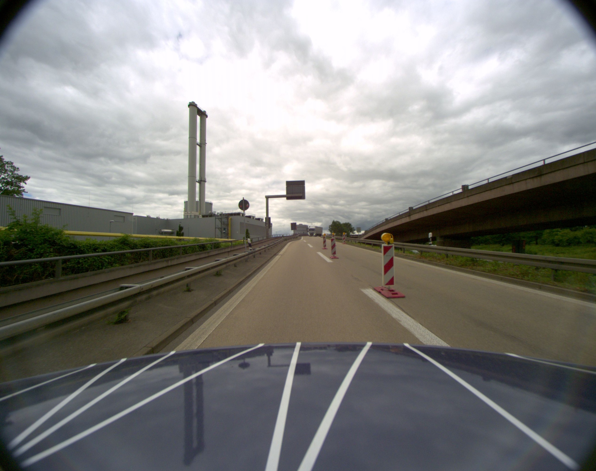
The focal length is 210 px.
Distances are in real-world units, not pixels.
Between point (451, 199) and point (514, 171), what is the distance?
466cm

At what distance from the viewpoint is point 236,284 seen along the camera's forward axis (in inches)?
275

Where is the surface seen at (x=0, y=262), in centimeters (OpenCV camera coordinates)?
(-735, 59, 515)

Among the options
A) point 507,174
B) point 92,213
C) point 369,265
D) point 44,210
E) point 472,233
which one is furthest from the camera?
point 92,213

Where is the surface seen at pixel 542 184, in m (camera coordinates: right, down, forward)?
(13.82, -3.00, 11.87)

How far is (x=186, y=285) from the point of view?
4.71 meters

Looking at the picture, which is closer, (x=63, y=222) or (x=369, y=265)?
(x=369, y=265)

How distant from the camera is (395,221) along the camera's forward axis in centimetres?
2764

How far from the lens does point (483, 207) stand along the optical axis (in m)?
16.6

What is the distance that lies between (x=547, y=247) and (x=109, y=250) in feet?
246

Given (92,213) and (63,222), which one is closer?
(63,222)

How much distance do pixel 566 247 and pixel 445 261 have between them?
6109 cm

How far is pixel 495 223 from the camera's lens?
1819 centimetres

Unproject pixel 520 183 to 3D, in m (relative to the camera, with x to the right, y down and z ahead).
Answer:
(13.61, -3.32, 12.88)

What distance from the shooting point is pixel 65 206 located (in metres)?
36.2

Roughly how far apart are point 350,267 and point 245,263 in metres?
5.58

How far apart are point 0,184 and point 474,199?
84221 millimetres

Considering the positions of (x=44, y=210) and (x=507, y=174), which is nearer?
(x=507, y=174)

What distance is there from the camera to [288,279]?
315 inches

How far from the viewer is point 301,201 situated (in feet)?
104

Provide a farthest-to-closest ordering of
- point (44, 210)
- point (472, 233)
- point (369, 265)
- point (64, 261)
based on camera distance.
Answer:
point (44, 210), point (472, 233), point (369, 265), point (64, 261)

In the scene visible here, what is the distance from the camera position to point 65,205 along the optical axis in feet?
118

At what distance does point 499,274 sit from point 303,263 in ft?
26.8
